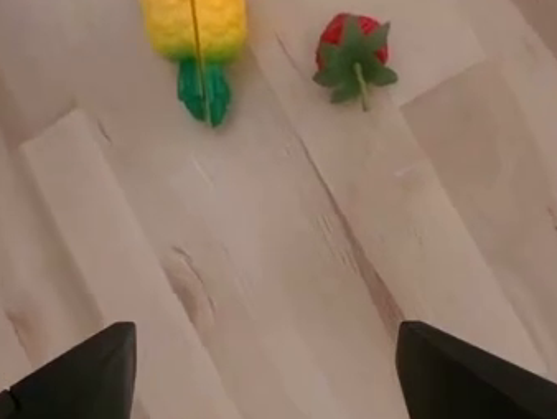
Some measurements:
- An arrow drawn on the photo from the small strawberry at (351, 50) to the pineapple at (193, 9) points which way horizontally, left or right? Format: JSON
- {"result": "left"}
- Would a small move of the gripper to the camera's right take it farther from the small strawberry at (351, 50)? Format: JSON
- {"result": "no"}
